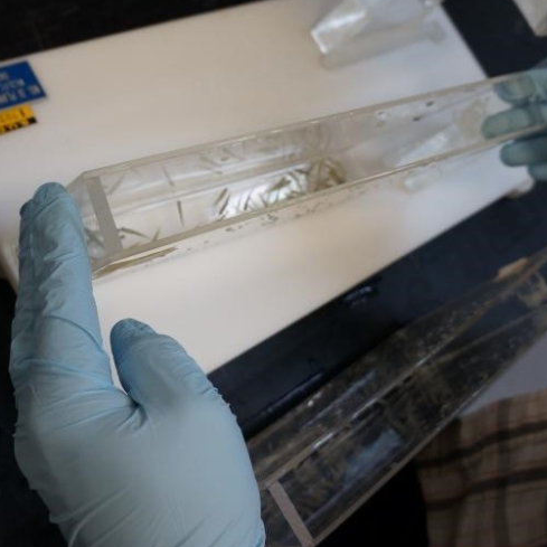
Taking depth into account, what's the distance between the white plastic board at [205, 110] and the plexiglass container at [274, 173]? Give it in centimeters. Digits only.
Answer:
5.6
Looking at this photo, what's the depth of the plexiglass container at [274, 173]? Give it in centimeters. Digits only.
Answer:
57.8
Depth estimate for the white plastic board at [205, 110], please. Give it in centimeters. Digits only.
Answer:
60.0
